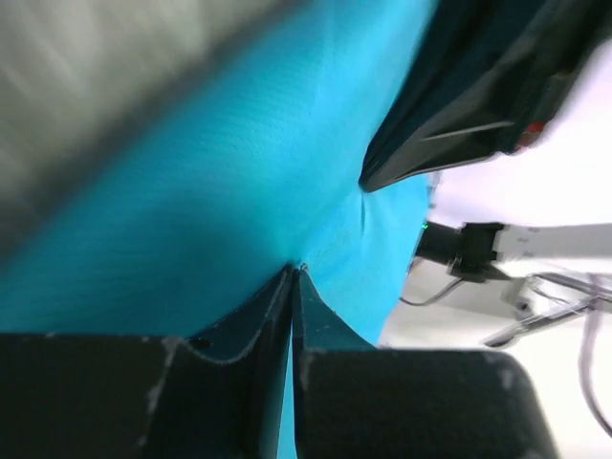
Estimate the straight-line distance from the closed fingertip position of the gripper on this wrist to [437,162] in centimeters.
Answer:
10.8

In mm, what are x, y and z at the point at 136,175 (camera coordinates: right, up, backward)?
(-37, 12, -81)

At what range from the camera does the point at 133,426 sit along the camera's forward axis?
29 millimetres

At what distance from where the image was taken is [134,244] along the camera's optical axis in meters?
0.086

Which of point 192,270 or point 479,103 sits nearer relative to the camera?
point 192,270

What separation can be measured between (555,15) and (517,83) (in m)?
0.029

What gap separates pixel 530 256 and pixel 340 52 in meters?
0.485

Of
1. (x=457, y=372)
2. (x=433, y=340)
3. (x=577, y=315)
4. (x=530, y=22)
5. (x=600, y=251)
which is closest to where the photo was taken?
(x=457, y=372)

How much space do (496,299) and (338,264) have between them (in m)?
1.135

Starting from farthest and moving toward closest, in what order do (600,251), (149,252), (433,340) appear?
(433,340), (600,251), (149,252)

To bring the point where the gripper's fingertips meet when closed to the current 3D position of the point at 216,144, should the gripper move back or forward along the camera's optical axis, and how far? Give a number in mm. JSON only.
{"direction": "back", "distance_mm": 51}

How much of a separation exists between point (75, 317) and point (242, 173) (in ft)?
0.185

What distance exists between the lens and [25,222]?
61mm

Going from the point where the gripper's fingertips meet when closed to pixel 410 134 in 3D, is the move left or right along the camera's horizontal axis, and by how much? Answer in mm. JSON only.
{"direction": "right", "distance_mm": 55}

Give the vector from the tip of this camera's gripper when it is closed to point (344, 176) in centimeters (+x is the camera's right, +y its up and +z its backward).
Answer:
(2.3, 4.2, -1.2)

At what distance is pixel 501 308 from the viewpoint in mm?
1153

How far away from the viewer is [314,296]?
110 millimetres

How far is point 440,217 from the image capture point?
3.117 feet

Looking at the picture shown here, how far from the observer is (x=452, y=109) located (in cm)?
16.6

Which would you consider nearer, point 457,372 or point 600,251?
point 457,372

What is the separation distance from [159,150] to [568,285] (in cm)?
101.6

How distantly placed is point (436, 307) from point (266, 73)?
4.420 ft

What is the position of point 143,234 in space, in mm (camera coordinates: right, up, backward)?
(-38, -1, -88)

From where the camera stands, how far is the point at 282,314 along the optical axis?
97mm

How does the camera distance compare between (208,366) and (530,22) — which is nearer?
(208,366)

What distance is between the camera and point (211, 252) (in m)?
0.110

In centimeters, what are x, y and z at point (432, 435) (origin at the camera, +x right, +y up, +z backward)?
(1.0, -1.6, -2.9)
